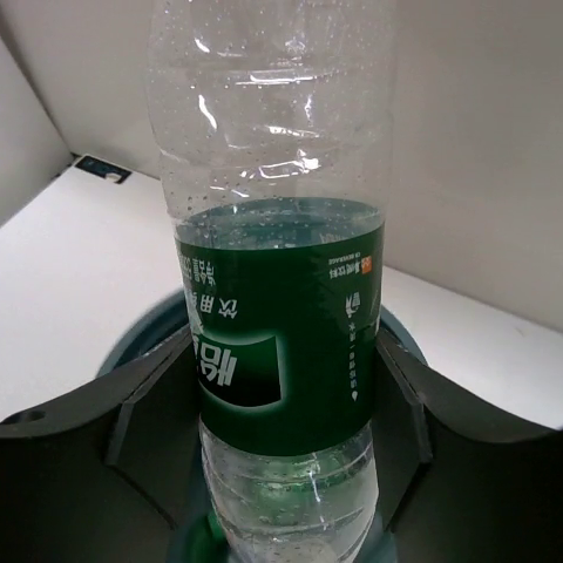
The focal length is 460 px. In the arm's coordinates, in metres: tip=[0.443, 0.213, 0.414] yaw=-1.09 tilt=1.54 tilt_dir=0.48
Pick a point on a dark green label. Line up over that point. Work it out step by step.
Dark green label: pixel (284, 317)
Going straight down, the gripper lands at: (287, 339)
Error right in the picture ≈ 0.002 m
Error up in the picture ≈ -0.013 m (as if seen from straight overhead; perspective puts the point's pixel above the landing spot)
Picture right, in the arm's axes = (cos(yaw), sin(yaw)) = (cos(-1.09), sin(-1.09)) = (0.462, -0.887)
Picture up, in the arm's axes = (-sin(yaw), cos(yaw)) = (0.887, 0.462)
Move = error right · picture right + error up · picture up = 0.002 · (0.462, -0.887) + (-0.013) · (0.887, 0.462) = (-0.011, -0.008) m
Goal = tip + move = (0.443, 0.213) + (-0.011, -0.008) = (0.432, 0.205) m
Distance to move = √((-0.011)² + (-0.008)²) = 0.014 m
Already lined up (within 0.02 m)? 0.014 < 0.02, so yes
